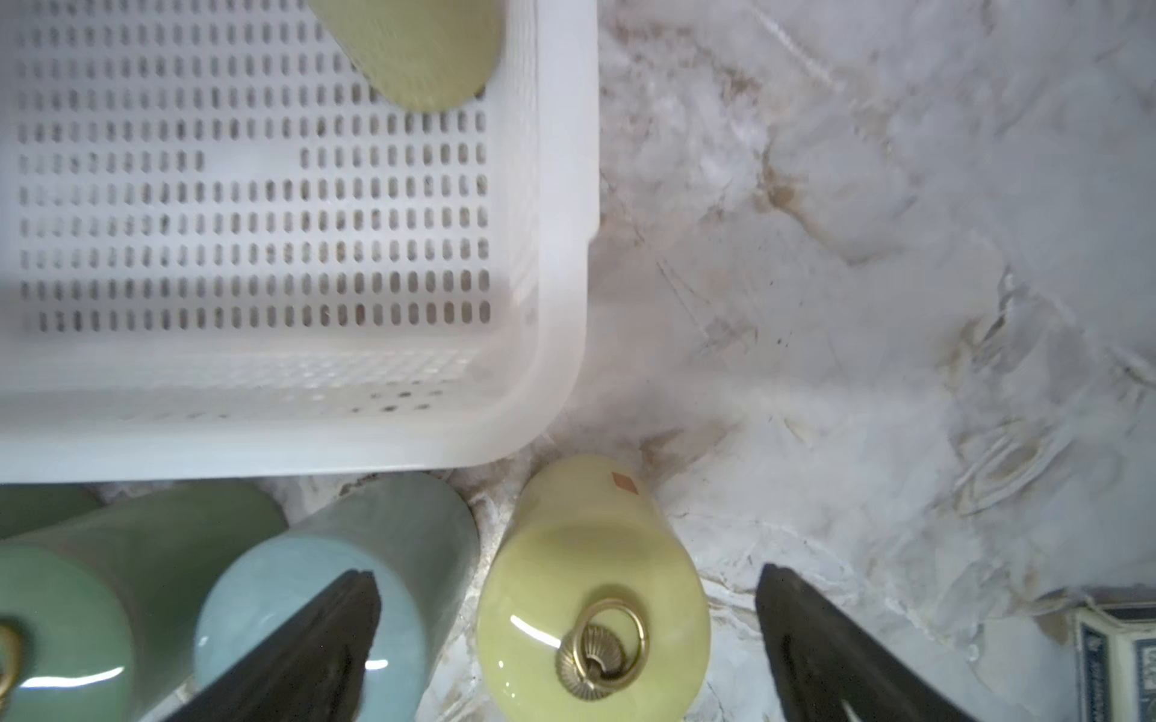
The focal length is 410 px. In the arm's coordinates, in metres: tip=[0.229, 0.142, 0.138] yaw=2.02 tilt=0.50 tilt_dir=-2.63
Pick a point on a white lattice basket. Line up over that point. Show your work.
White lattice basket: at (294, 264)
Where the gripper would land: (575, 531)
Error right in the image: about -0.154 m
Error up in the image: about 0.103 m
Image right, in the arm's axes = (cos(yaw), sin(yaw)) = (cos(2.02), sin(2.02)) = (-0.434, 0.901)
Image up, in the arm's axes = (-sin(yaw), cos(yaw)) = (-0.901, -0.434)
Move = error right * image right + error up * image up = -0.154 * (-0.434, 0.901) + 0.103 * (-0.901, -0.434) = (-0.026, -0.183) m
New position = tip + move = (0.229, 0.142) + (-0.026, -0.183) = (0.203, -0.041) m
Distance to move = sqrt((-0.026)^2 + (-0.183)^2) = 0.185 m
Lined up already (within 0.02 m)? 0.185 >= 0.02, so no
